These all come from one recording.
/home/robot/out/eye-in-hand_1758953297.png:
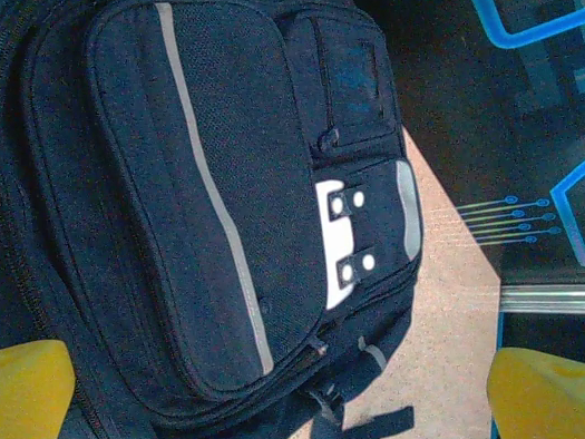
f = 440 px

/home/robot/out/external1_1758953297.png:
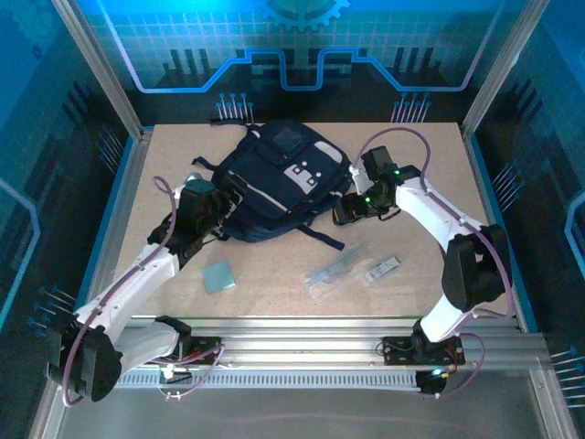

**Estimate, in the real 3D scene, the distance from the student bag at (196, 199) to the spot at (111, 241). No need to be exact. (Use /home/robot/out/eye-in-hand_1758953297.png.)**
0.05 m

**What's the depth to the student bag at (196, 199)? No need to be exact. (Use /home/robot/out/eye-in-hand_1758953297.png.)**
0.24 m

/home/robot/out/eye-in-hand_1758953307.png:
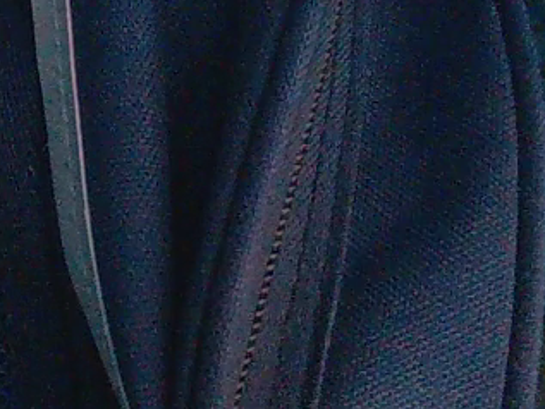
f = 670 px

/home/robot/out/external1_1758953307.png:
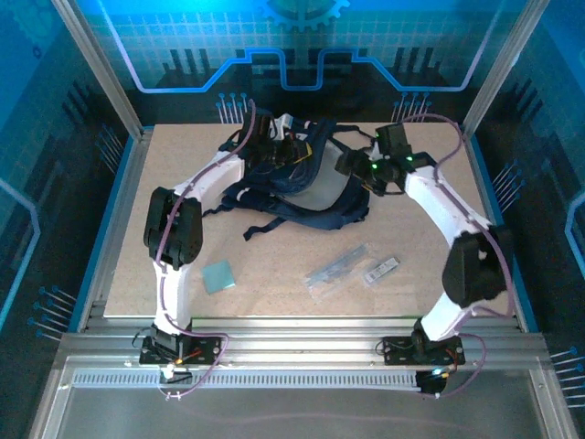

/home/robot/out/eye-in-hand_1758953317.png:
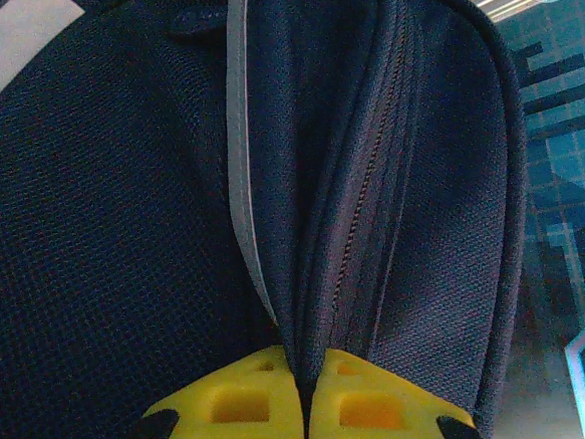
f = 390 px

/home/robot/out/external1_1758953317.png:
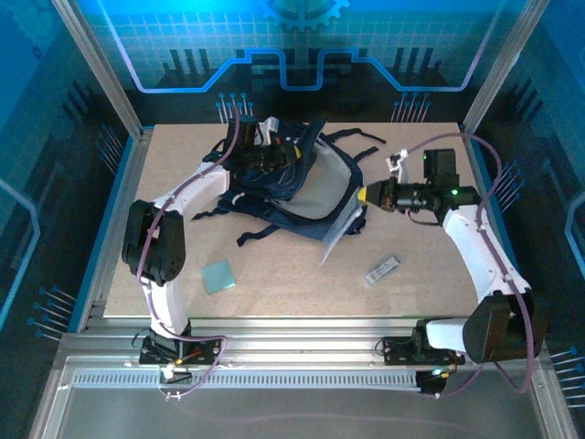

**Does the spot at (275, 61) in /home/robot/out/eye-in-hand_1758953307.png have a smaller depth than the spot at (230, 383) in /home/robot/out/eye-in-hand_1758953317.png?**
no

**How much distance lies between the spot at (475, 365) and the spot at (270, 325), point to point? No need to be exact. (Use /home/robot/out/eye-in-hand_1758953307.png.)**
0.04 m

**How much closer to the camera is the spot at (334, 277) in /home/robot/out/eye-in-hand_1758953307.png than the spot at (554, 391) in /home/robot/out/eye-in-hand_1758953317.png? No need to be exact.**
0.50 m

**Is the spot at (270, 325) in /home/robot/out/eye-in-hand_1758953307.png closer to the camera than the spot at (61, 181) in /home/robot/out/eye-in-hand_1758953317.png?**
yes

